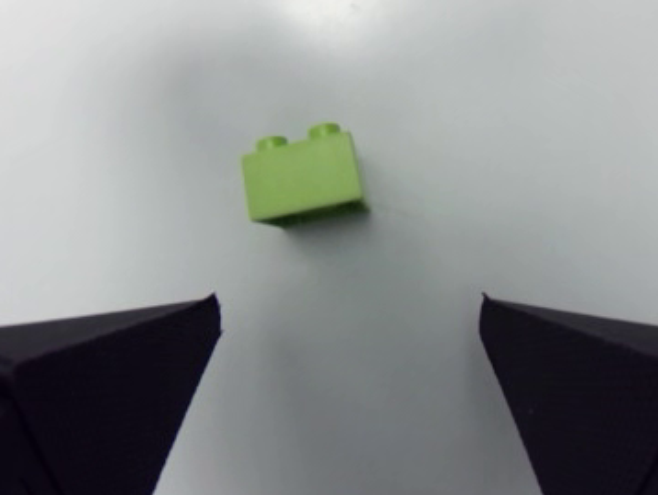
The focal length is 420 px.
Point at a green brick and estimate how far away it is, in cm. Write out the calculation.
Position in the image: (302, 179)
Opposite edges: (245, 186), (357, 164)
Apparent span = sqrt((357 - 245)^2 + (186 - 164)^2) = 114 px
Physical span: about 3.2 cm
Distance = focal length * physical span / apparent span = 420 * 3.2 / 114 = 11.8 cm
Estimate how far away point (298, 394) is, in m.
0.135
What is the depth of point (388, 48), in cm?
14.6
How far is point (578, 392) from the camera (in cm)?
6.1
